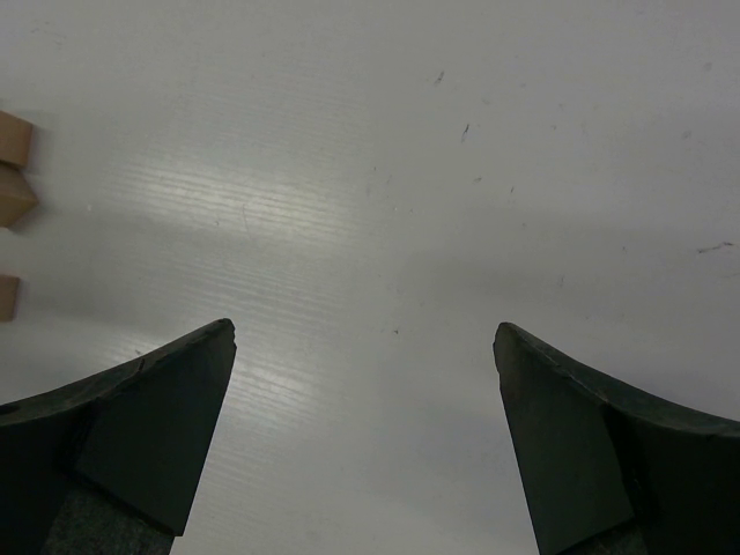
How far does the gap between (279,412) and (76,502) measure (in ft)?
0.655

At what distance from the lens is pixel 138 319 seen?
0.282 metres

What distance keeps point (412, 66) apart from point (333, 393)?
19.8cm

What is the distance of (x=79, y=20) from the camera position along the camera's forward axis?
0.296 meters

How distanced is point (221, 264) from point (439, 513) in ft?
0.636

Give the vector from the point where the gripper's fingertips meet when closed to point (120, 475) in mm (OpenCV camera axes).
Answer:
(-44, 20, -63)

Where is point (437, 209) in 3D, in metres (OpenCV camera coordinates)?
(0.033, -0.037, 0.262)

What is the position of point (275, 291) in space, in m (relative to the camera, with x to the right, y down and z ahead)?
(-0.062, 0.010, 0.272)

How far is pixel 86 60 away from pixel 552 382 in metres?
0.343

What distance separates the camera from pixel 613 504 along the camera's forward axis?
74 mm

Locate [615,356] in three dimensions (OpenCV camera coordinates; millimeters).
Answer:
(129, 45, 246)

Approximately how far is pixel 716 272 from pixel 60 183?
397 millimetres

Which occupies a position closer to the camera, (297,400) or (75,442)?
(75,442)

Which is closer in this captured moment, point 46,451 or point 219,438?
point 46,451

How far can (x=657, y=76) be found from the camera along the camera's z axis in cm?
24.9

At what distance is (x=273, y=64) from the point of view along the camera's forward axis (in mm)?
278

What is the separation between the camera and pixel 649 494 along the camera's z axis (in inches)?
2.51

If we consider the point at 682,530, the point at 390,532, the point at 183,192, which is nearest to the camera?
the point at 682,530

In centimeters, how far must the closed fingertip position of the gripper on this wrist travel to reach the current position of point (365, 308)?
11.5

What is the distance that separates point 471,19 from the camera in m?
0.263

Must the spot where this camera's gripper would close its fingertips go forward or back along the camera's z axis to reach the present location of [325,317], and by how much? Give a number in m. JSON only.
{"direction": "forward", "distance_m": 0.118}

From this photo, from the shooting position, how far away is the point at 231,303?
275mm

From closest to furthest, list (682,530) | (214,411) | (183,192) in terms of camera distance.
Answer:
(682,530) → (214,411) → (183,192)

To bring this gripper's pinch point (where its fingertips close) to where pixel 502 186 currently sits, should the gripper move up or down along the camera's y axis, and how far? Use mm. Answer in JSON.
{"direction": "up", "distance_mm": 69}

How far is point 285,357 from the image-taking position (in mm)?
270
